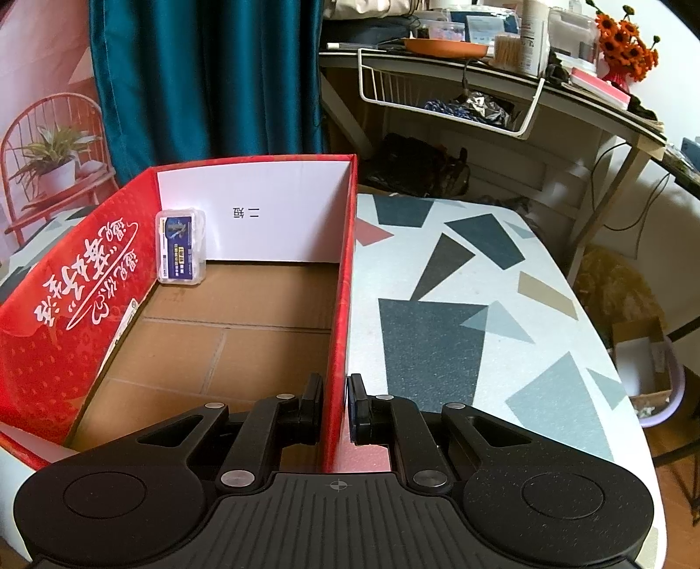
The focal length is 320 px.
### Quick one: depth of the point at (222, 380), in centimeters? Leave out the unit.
25.5

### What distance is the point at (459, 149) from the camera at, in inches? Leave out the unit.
38.4

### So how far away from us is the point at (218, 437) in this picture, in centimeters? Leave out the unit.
7.7

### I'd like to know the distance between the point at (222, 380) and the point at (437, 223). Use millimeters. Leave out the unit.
369

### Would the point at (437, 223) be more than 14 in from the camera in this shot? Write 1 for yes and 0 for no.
1

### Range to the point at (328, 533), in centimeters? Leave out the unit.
4.3

